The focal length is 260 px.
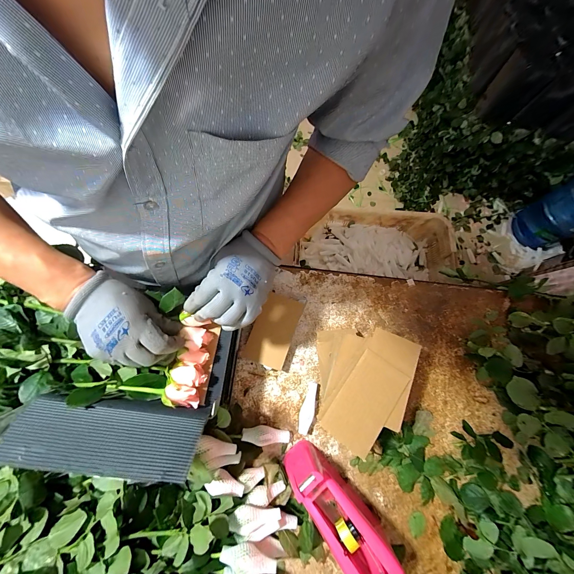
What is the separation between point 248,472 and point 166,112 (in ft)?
1.672

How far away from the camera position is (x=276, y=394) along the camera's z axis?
504 mm

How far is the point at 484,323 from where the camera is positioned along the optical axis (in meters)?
0.545

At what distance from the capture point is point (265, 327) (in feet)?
1.670

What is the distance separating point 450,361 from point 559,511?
280mm

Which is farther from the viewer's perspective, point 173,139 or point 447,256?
point 447,256

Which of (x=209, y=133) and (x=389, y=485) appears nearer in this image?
(x=209, y=133)

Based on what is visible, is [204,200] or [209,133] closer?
[209,133]

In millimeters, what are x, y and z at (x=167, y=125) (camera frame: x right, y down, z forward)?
(-82, -110, 179)

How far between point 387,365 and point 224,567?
38.1cm

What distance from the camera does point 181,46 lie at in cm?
12.8

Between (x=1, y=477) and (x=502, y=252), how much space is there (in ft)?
6.248

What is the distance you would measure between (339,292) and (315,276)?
0.060 m

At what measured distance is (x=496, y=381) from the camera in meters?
0.500

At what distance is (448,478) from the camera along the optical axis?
18.70 inches

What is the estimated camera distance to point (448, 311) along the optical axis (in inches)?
21.85

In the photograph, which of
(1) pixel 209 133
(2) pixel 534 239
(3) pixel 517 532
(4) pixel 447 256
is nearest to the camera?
(1) pixel 209 133

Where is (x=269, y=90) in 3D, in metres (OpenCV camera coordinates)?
(-0.012, -0.130, 0.173)

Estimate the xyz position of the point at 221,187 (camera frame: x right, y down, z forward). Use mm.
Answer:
(-58, -88, 232)

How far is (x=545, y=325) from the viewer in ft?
1.689

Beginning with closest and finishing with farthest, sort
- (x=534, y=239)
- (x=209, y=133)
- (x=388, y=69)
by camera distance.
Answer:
(x=209, y=133)
(x=388, y=69)
(x=534, y=239)

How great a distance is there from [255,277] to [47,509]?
0.455 meters

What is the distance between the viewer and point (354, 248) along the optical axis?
1149 millimetres
